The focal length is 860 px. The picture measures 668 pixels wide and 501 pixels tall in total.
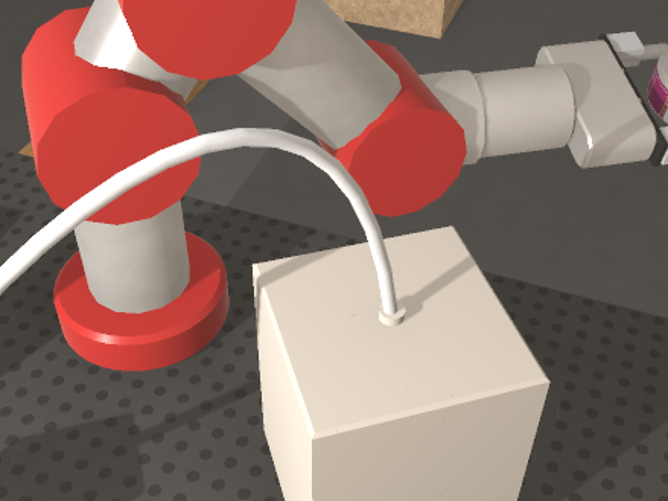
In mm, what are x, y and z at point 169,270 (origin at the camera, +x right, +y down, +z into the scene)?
(-112, 14, 592)

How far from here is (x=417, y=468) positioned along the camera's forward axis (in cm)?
42.6

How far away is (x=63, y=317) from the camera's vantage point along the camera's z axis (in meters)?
0.600

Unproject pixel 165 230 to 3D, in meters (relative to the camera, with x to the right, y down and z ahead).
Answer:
(-0.111, -0.013, 0.569)

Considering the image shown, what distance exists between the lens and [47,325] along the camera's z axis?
2.095 feet

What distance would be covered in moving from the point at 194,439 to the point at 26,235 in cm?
25.9

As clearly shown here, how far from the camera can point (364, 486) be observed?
0.423m

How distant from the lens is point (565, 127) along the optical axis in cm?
65.6

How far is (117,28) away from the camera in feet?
1.562

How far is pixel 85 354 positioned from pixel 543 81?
1.280ft

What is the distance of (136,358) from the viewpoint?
593 mm

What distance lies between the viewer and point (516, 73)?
657 millimetres

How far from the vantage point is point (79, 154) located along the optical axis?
0.486 metres

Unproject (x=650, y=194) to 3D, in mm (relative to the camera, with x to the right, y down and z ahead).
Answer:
(685, -122, 1866)
